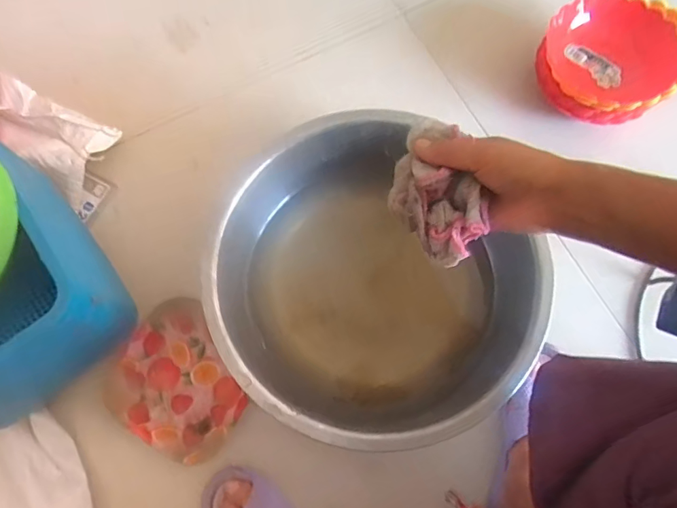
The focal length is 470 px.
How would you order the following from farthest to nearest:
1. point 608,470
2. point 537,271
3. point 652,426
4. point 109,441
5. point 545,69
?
point 545,69
point 109,441
point 537,271
point 608,470
point 652,426

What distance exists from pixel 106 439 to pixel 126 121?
1.571 ft

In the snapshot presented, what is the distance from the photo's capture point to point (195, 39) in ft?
2.588

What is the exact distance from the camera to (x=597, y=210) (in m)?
0.329

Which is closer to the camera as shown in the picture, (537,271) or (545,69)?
(537,271)

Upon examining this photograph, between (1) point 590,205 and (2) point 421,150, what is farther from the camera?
(2) point 421,150

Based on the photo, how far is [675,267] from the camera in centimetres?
30.0

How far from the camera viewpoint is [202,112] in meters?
0.742

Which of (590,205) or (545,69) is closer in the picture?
(590,205)

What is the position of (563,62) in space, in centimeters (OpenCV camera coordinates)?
(35.6, -30.3, 73.8)

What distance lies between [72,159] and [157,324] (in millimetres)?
268

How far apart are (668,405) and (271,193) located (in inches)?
17.89

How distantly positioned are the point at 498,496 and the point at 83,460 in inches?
20.45

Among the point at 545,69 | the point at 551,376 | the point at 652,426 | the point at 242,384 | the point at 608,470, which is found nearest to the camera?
the point at 652,426

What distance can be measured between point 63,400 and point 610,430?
0.621m

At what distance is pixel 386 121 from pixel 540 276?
269 millimetres

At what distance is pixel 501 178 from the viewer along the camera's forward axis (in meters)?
0.360

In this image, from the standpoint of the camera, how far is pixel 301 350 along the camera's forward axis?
62.3 cm

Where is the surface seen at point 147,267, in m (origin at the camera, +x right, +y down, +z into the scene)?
(-0.274, 0.020, 0.667)

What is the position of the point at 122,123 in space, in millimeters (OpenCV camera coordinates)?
(-349, -211, 750)

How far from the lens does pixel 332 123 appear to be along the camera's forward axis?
58.6 cm

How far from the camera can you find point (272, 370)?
58.3 cm

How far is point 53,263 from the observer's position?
1.453 feet
